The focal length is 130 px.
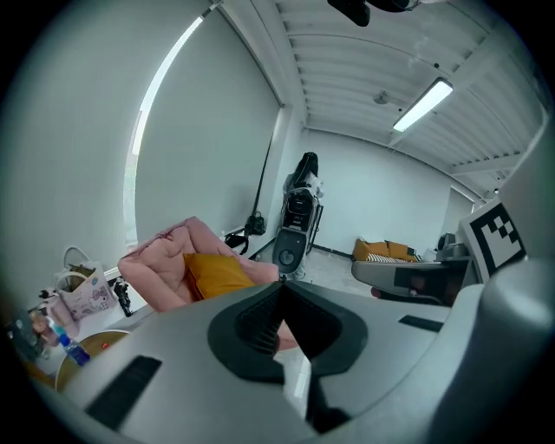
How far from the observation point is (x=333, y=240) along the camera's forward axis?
9.546ft

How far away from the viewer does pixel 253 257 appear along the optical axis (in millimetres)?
2033

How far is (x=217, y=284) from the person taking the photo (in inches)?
21.22

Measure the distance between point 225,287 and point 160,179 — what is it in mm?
756

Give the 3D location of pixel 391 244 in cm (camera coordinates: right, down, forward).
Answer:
(258.8, 57.8, 247.3)

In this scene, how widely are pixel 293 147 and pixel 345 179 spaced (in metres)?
1.32

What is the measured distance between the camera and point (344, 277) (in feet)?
6.72

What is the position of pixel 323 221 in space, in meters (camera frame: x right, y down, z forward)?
(1.003, 0.052, 2.901)

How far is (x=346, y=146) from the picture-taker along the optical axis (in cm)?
254.3

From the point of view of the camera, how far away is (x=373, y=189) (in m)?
2.54

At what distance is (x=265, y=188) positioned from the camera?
83.97 inches

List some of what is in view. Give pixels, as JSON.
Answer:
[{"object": "ceiling lamp", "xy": [422, 106]}]

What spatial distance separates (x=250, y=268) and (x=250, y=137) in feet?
4.81

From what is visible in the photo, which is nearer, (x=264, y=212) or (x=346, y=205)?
(x=264, y=212)

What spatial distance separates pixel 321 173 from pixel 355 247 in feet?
6.15

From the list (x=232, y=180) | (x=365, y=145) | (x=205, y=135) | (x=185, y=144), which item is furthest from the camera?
(x=365, y=145)

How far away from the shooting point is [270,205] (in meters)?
2.17

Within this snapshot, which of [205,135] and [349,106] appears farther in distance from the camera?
[349,106]
